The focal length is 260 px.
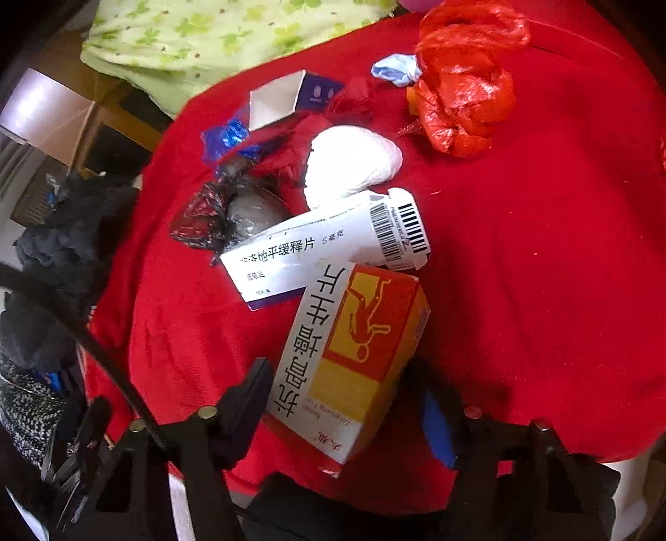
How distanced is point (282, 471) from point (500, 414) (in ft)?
0.473

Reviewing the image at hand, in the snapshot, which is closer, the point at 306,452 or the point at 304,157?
the point at 306,452

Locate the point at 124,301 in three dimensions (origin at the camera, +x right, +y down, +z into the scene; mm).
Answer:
(-455, 19, 406)

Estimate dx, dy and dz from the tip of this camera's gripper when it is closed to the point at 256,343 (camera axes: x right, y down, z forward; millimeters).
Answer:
(-60, 1, 49)

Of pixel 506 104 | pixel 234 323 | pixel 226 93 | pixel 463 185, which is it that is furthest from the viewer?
pixel 226 93

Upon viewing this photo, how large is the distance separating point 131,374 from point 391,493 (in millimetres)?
473

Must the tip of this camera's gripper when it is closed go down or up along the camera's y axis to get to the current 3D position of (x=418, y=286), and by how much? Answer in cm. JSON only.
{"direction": "up", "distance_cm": 3.9}

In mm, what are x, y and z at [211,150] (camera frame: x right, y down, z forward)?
(-146, -164, 235)

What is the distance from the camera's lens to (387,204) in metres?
0.103

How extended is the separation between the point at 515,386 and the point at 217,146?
333 mm

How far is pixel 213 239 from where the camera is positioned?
0.178m

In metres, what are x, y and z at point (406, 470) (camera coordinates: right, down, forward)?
(0.036, 0.091, 0.104)

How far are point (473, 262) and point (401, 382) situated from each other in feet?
0.226

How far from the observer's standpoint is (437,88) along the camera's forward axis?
0.099 metres

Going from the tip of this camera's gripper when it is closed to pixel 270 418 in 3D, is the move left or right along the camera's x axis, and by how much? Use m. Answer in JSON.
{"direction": "left", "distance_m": 0.032}

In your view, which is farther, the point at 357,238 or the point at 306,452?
the point at 357,238

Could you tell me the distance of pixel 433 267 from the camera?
12.6 centimetres

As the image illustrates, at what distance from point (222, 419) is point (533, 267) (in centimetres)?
14.9

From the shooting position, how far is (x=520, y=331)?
0.314 ft

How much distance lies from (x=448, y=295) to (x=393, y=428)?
7.3 centimetres

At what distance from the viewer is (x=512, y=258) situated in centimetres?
10.6

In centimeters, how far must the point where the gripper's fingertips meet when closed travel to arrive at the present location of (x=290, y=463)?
8.5

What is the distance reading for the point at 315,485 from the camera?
0.128 metres

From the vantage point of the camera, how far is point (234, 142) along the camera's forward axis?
0.225 m

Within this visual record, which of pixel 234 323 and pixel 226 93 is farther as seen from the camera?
pixel 226 93

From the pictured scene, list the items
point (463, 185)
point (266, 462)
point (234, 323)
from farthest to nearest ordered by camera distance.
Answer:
point (234, 323) > point (266, 462) > point (463, 185)

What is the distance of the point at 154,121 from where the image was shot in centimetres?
62.7
